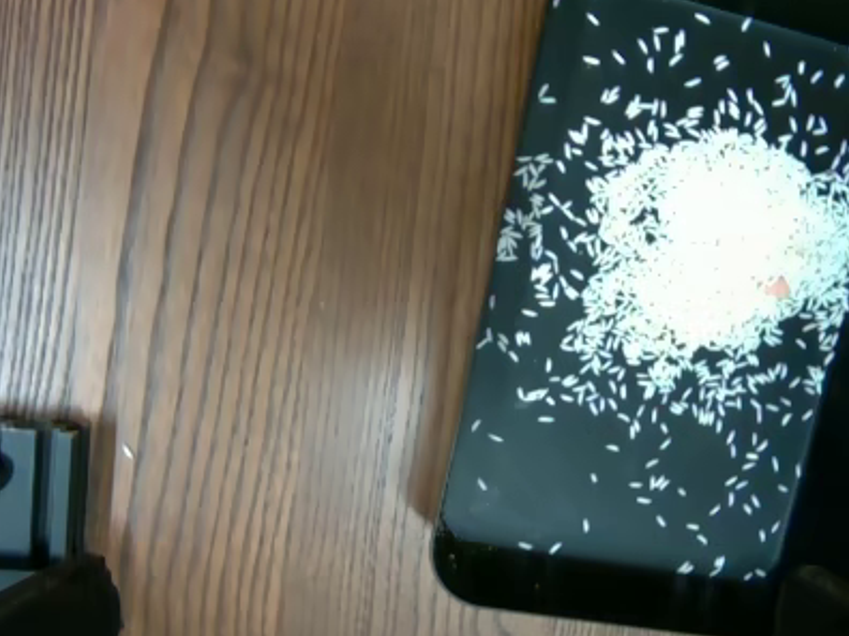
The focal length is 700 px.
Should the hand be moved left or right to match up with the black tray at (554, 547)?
Right.
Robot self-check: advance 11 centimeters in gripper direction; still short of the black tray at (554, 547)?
Yep.
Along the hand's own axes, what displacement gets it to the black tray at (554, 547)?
Right: 4.8 centimeters, then down: 14.9 centimeters, then forward: 17.3 centimeters.
